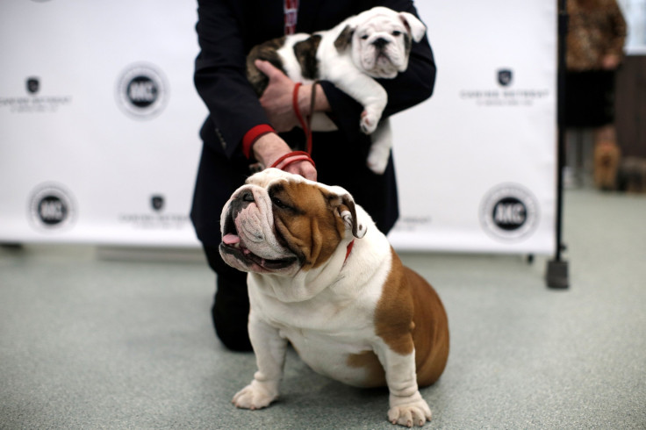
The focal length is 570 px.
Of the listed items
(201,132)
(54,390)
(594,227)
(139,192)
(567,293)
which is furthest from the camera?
(594,227)

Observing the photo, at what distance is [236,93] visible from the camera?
4.11ft

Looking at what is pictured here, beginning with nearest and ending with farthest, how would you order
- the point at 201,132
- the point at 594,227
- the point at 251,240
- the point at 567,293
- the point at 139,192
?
the point at 251,240 < the point at 201,132 < the point at 567,293 < the point at 139,192 < the point at 594,227

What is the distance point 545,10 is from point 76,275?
2.16m

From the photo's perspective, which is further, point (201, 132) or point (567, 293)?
point (567, 293)

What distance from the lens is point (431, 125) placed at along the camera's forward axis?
2324mm

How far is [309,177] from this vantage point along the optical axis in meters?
1.05

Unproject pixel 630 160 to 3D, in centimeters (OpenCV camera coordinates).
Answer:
(261, -46, 480)

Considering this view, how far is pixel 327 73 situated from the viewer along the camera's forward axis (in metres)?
1.35

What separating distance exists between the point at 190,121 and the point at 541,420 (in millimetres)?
1798

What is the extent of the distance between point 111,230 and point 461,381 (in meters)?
1.79

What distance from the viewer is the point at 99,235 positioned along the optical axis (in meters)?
2.54

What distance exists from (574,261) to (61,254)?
2404 mm

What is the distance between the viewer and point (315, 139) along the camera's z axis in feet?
4.79

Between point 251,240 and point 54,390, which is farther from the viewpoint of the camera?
point 54,390

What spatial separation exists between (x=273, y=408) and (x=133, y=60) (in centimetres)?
174

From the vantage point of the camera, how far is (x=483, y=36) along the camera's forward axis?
7.32 ft

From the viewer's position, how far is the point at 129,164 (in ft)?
8.10

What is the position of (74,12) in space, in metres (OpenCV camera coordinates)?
(-1.05, -0.85, 2.38)

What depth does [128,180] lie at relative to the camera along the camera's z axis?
249 cm

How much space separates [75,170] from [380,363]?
6.19 feet

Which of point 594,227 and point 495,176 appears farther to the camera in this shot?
point 594,227

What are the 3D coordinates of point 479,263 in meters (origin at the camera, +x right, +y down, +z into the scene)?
(0.71, 0.22, 2.55)
